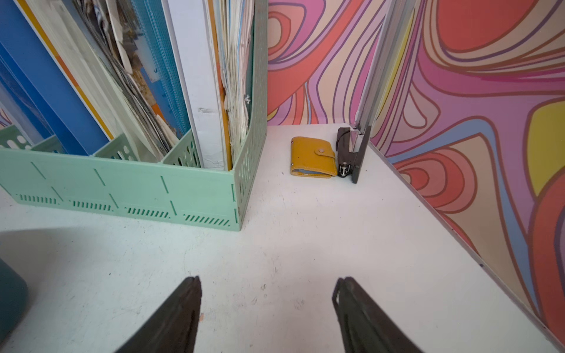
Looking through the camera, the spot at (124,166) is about 22.1 centimeters away.
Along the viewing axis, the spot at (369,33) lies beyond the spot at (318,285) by 22.3 centimeters.
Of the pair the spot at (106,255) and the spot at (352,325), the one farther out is the spot at (106,255).
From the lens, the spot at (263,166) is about 37.0 centimeters away.
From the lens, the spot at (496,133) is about 25.1 centimeters away.
